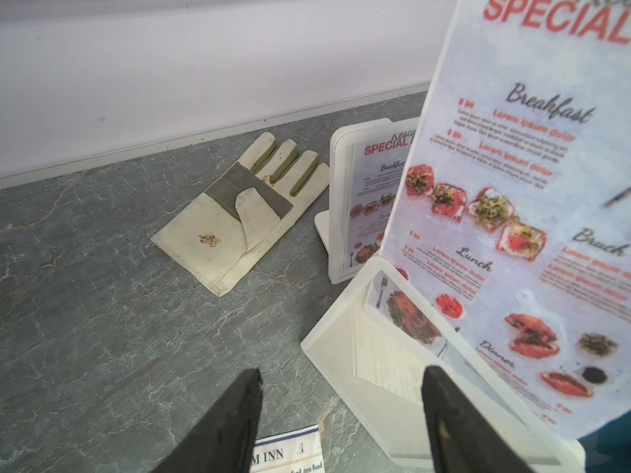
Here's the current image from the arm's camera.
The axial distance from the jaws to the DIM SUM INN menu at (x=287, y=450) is 101 mm.
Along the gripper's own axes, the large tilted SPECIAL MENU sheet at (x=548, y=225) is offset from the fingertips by 97 mm right, 36 mm up and 47 mm forward.
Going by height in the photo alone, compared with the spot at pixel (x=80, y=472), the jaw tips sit higher.
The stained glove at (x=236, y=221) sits 342 mm from the gripper's fingertips.
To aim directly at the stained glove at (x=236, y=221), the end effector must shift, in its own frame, down.
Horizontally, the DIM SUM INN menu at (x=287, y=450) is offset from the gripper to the left.
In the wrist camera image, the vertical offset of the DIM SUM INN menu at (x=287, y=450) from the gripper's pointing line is 252 mm down.
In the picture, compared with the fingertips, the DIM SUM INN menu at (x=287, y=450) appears lower.
